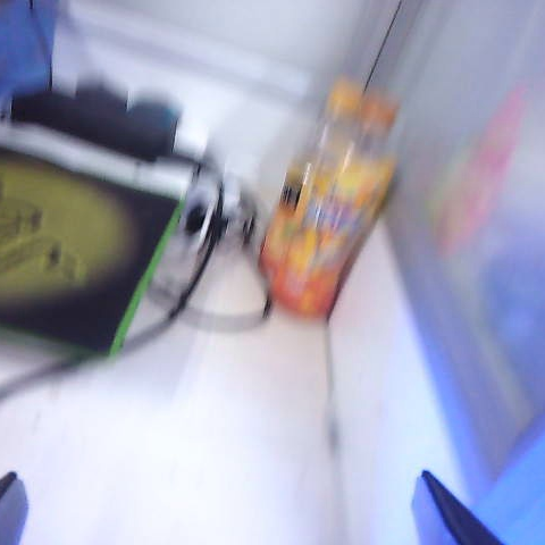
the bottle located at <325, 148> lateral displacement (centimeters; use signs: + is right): 5.1
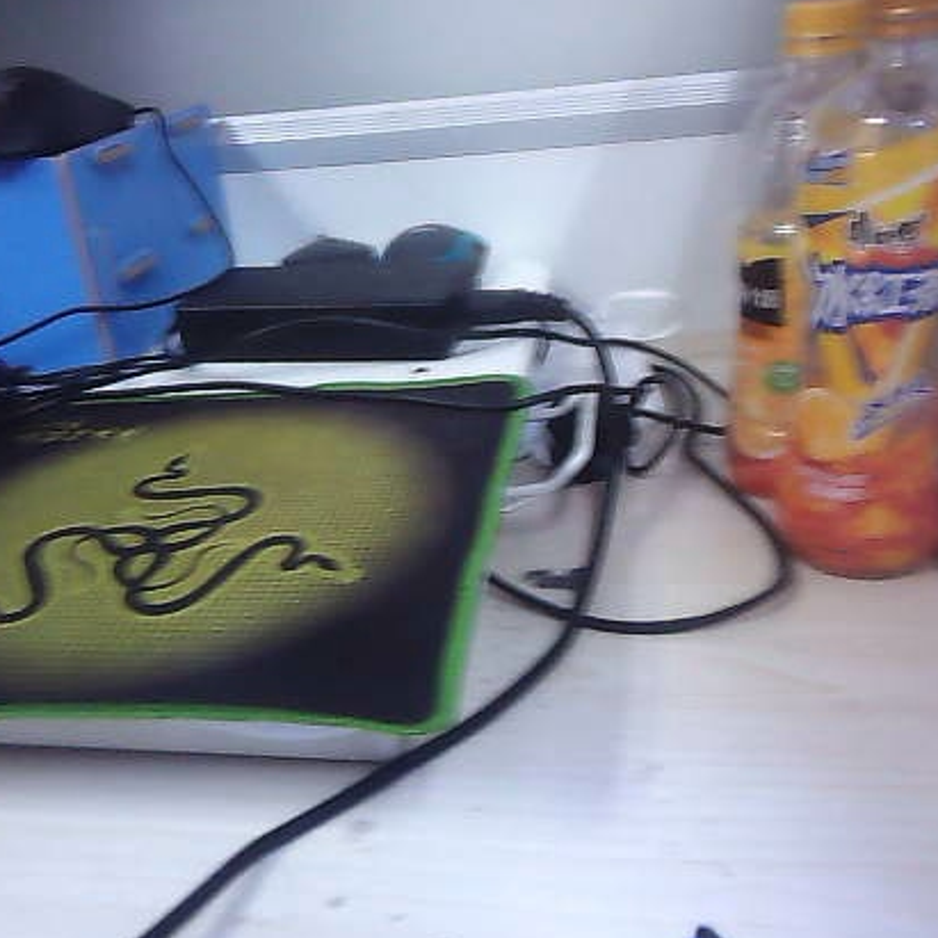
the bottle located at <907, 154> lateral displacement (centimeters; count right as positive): 17.7
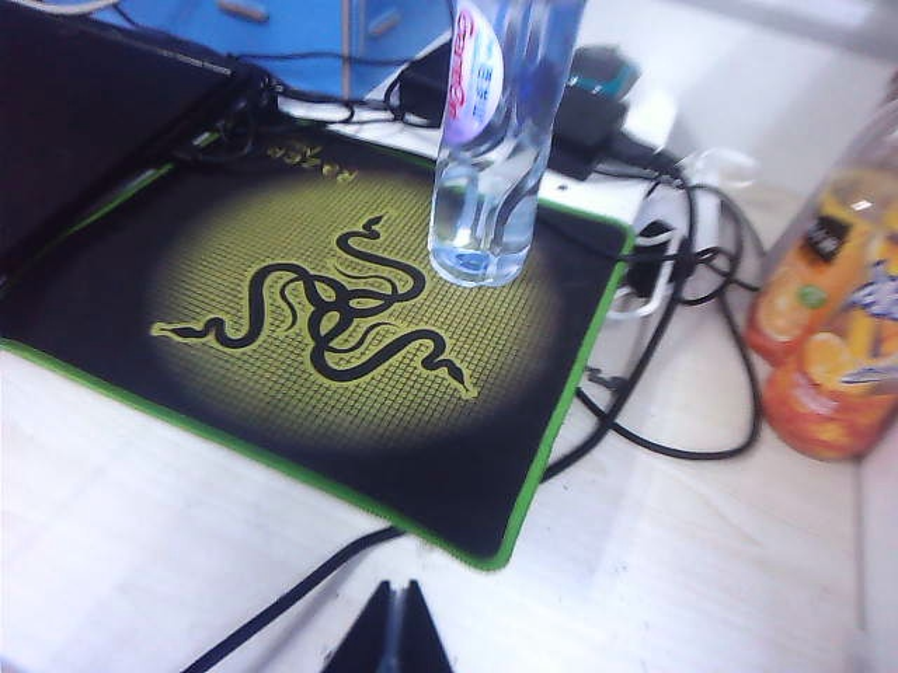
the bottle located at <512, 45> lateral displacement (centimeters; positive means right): 2.7
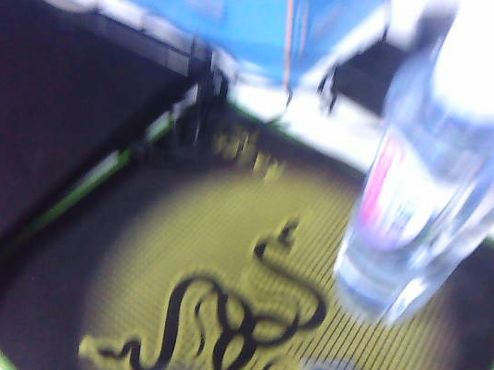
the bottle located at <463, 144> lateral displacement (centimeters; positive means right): 6.1
